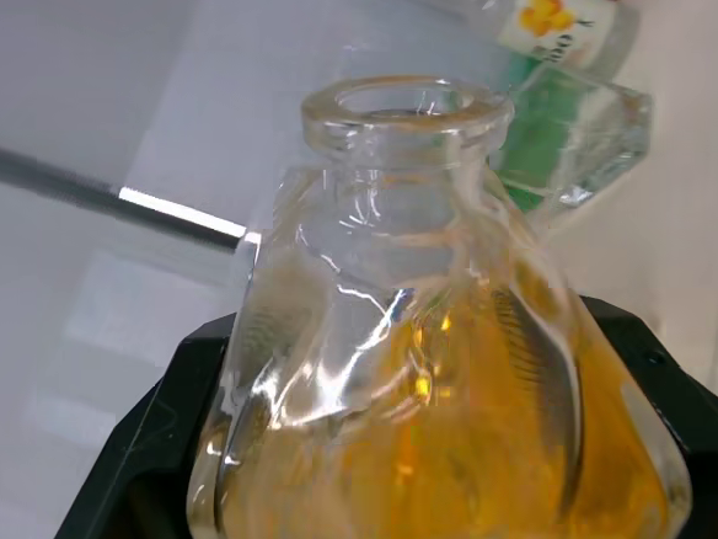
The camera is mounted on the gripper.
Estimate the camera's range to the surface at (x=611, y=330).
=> I'd say 0.073 meters.
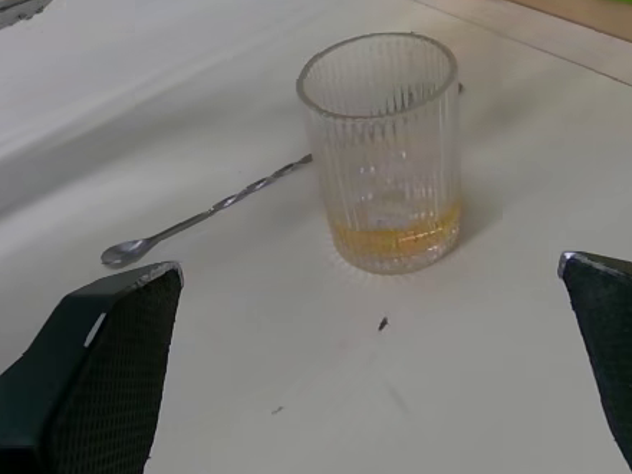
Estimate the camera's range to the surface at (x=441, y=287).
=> I'd say 0.265 meters.
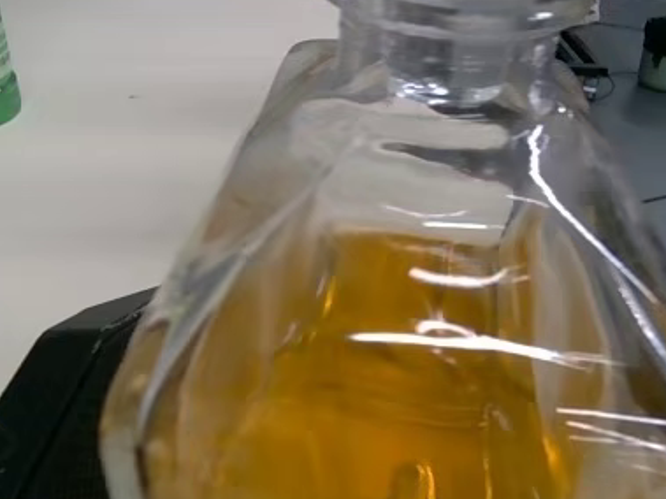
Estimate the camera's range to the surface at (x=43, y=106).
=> I'd say 0.377 meters.
